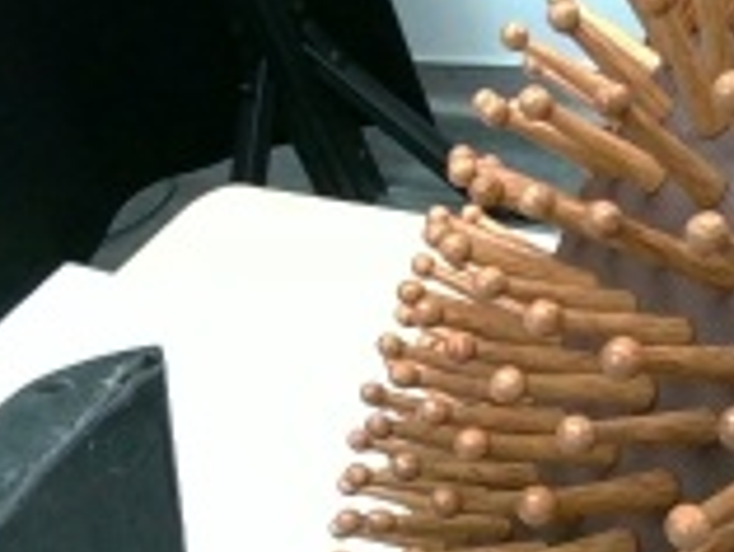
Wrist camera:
- range offset the surface at 371,283 behind the surface at 680,198: 0.4 metres
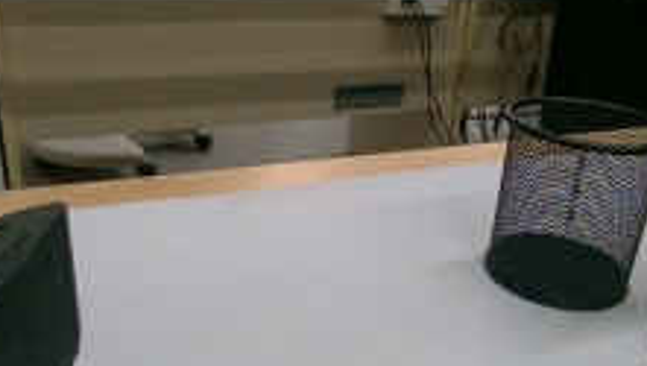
- range offset the surface at 185,80 behind the surface at 89,361: 1.2 metres
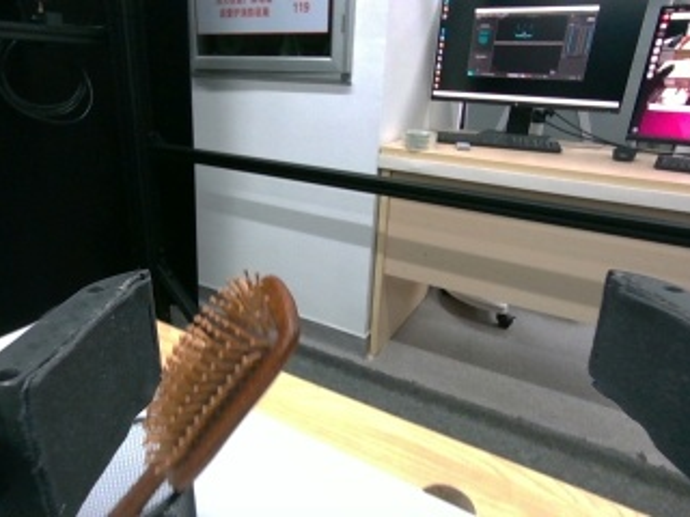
- range offset the surface at 464,330 behind the surface at 309,175: 0.7 metres
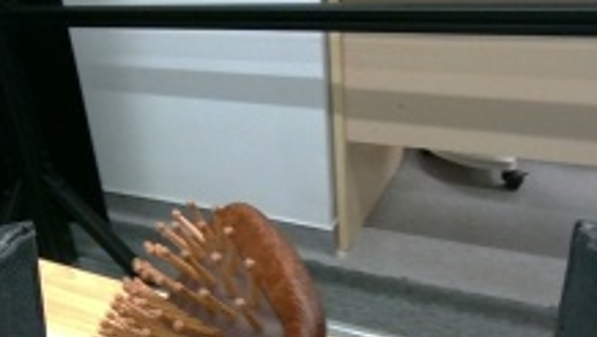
- range offset the surface at 319,201 behind the surface at 217,12: 0.5 metres
